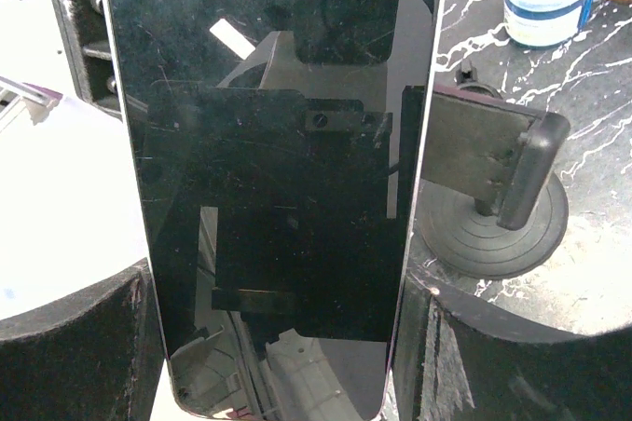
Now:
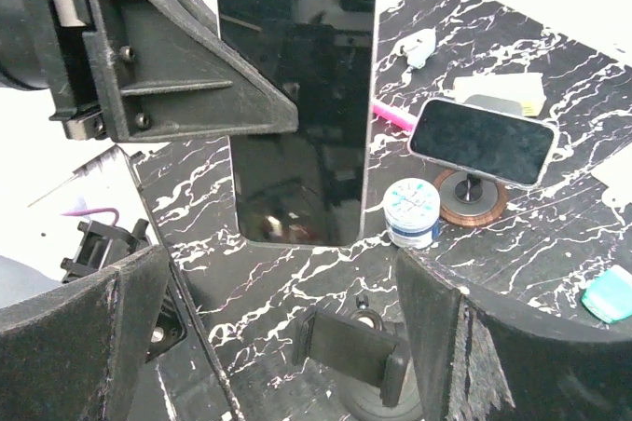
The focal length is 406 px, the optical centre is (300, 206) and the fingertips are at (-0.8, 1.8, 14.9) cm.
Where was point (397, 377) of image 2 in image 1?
[537, 172]
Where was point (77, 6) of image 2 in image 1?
out of view
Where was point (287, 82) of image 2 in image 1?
out of view
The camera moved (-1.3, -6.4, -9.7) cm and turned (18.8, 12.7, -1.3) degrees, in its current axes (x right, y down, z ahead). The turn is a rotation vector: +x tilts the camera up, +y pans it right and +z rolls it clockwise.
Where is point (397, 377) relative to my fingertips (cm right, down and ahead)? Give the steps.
Match in image 1: (537, 172)
Lens distortion: small
With the camera's turn undone = (537, 172) rotated by (-18.8, -12.7, 1.3) degrees = (432, 309)
Disparity in y = 309 − 377 = -68 px
Pixels from centre = 309 − 206 = 103 px
Depth = (focal length × move down − pixels from centre × move ahead) / disparity = (406 × (-6.4) − 103 × (-9.7)) / (-68) = (-2598.4 − (-999.1)) / (-68) = -1599.3 / (-68) = 23.5 cm
Right of the camera = (x − centre x) × depth / focal length = (397 − 300) × 23.5 / 406 = 5.6 cm
Down from the camera = (y − centre y) × depth / focal length = (377 − 206) × 23.5 / 406 = 9.9 cm
From the fingertips = (right, down, depth) − fingertips = (5.6, 9.9, 23.5) − (-0.8, 1.8, 14.9) = (6.4, 8.1, 8.6) cm
Would closing now pinch that exact spot? no
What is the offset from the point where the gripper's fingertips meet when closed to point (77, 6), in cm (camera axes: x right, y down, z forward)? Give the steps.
Match in image 1: out of view, so can't triangulate
Depth by eye ≈ 15.8 cm
Right of the camera ≈ -8.8 cm
Down from the camera ≈ -7.9 cm
From the fingertips = (right, down, depth) − fingertips = (-8.8, -7.9, 15.8) − (-0.8, 1.8, 14.9) = (-8.0, -9.7, 0.9) cm
Would closing now pinch that exact spot? no
